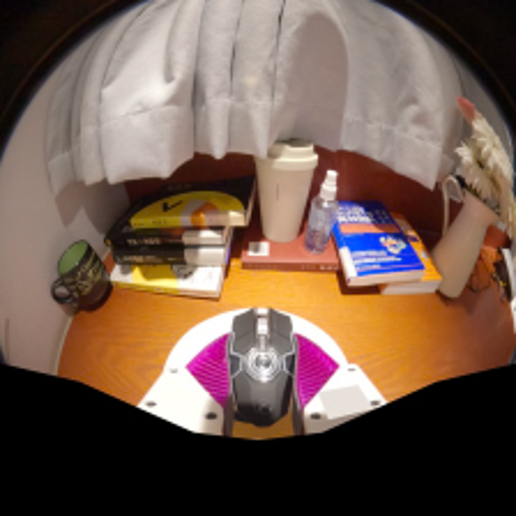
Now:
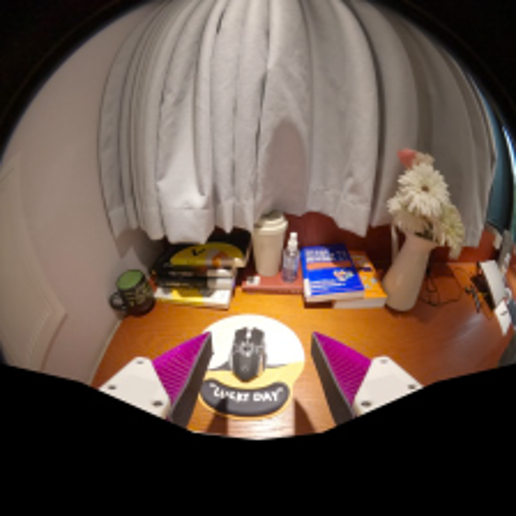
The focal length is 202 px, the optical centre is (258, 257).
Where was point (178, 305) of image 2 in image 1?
[142, 292]
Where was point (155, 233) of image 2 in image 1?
[90, 171]
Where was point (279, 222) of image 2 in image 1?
[308, 151]
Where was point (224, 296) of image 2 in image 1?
[212, 276]
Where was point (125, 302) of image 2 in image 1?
[69, 292]
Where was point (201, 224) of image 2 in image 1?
[162, 135]
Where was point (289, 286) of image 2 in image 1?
[316, 260]
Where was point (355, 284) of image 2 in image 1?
[413, 259]
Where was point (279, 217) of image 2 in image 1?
[307, 145]
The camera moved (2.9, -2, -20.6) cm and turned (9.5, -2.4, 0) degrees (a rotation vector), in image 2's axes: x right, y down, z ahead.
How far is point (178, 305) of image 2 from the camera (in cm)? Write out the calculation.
Same point in image 1: (142, 292)
Lens distortion: too large to triangulate
Depth ≈ 49.7 cm
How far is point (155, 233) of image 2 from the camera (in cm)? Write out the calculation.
Same point in image 1: (90, 171)
Lens distortion: too large to triangulate
Depth ≈ 37.7 cm
